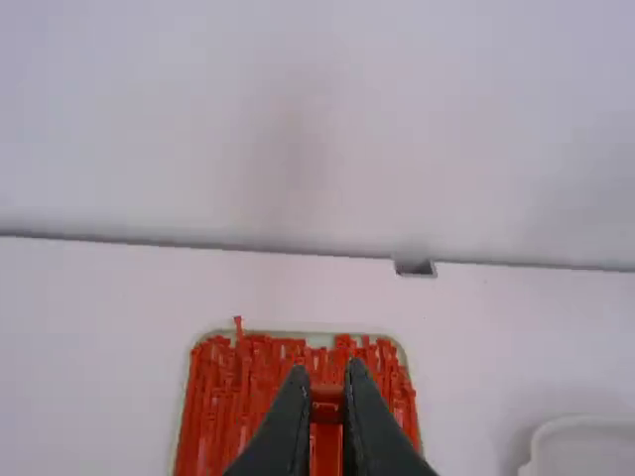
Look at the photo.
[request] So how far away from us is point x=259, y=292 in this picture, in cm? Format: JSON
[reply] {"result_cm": 52.8}
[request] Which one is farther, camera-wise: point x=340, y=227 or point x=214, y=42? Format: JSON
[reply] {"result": "point x=340, y=227"}
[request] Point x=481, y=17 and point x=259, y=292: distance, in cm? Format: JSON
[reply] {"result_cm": 40.3}
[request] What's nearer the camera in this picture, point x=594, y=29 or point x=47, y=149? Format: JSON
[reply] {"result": "point x=594, y=29"}
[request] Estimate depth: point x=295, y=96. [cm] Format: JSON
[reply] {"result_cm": 41.3}
